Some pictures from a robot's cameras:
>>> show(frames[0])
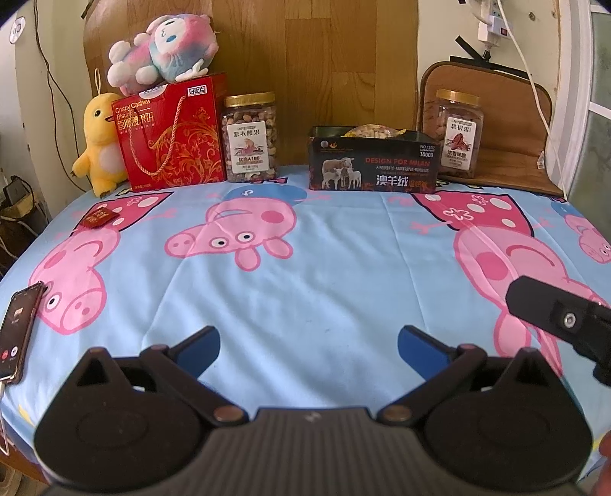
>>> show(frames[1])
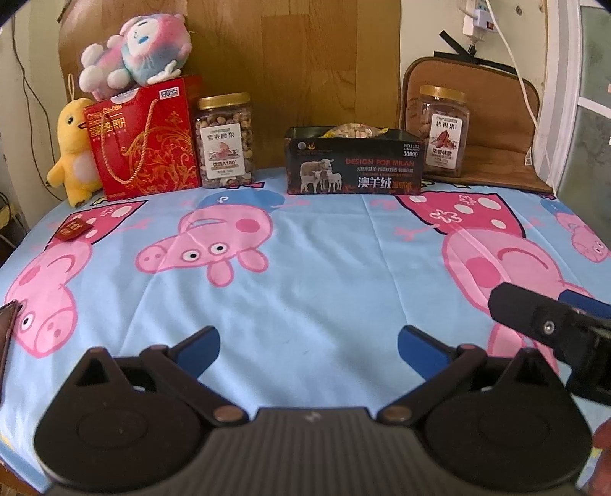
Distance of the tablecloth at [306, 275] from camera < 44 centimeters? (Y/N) Y
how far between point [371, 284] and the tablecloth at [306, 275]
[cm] about 6.0 centimeters
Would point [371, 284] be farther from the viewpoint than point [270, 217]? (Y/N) N
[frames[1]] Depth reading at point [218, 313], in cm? about 22.4 centimeters
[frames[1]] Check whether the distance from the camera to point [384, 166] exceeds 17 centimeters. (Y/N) Y
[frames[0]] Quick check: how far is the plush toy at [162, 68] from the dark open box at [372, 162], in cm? about 39.2 centimeters
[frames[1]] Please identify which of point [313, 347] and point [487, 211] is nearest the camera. point [313, 347]
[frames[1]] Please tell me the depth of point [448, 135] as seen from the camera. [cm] about 41.9 centimeters
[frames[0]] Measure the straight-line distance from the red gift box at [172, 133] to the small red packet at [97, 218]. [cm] about 19.4 centimeters
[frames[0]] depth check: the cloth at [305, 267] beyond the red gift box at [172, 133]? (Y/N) N
